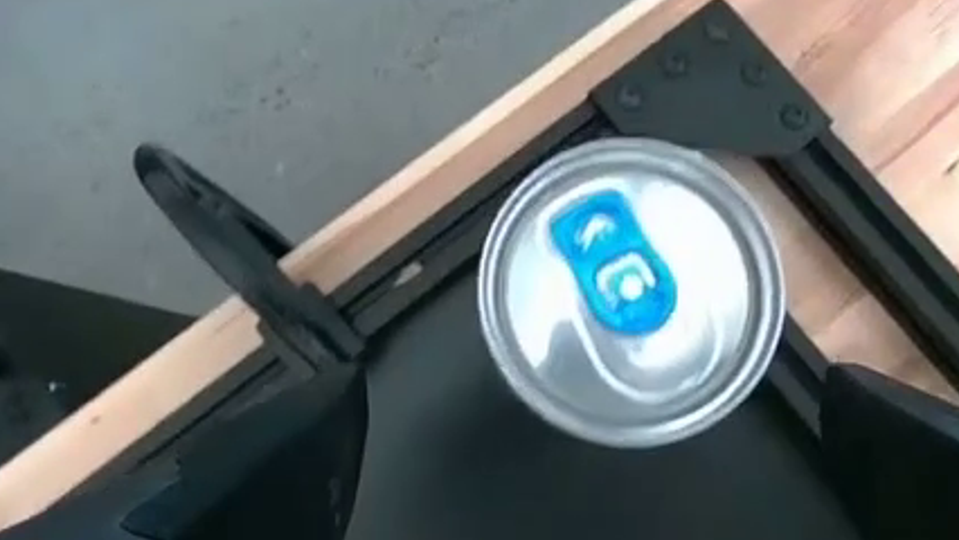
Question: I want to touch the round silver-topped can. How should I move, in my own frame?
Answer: 1 cm right, then 1 cm up, then 2 cm forward

